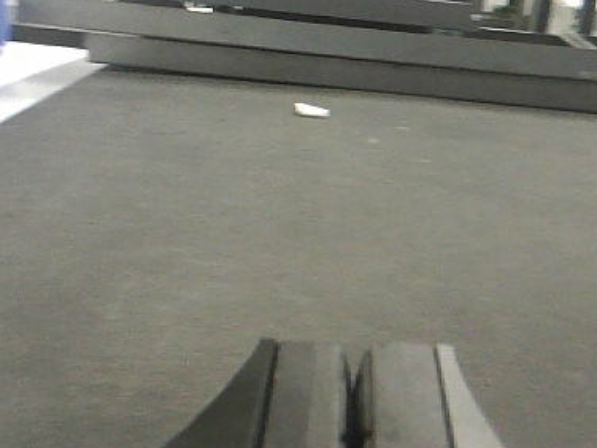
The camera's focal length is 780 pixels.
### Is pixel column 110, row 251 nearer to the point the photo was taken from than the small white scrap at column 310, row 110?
yes

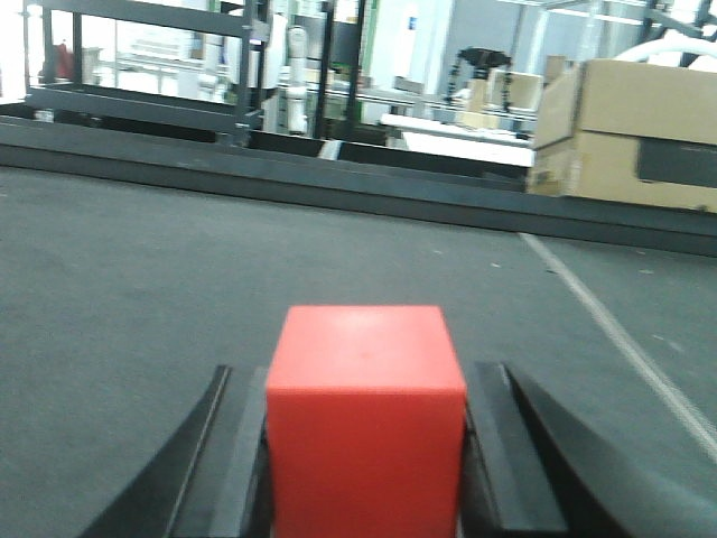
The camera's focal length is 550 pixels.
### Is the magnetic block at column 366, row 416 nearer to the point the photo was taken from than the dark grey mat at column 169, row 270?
yes

